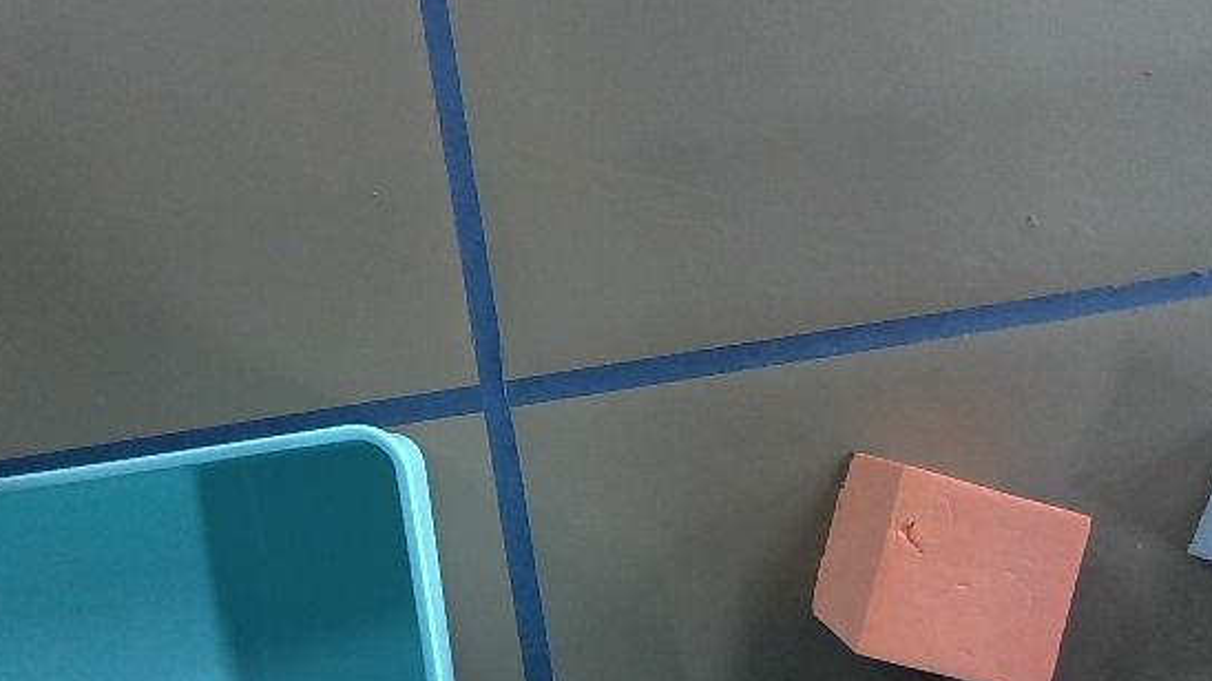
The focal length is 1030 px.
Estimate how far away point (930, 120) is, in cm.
38.2
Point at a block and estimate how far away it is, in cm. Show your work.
Pixel: (947, 578)
Edge pixels: (825, 544), (1069, 607)
Size in pixels = sqrt((1069 - 825)^2 + (607 - 544)^2) = 252 px
True size ≈ 8.1 cm
Distance from the camera = focal length * true size / size in pixels = 1030 * 8.1 / 252 = 33.1 cm
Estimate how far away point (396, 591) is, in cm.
36.7
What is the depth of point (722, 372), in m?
0.377
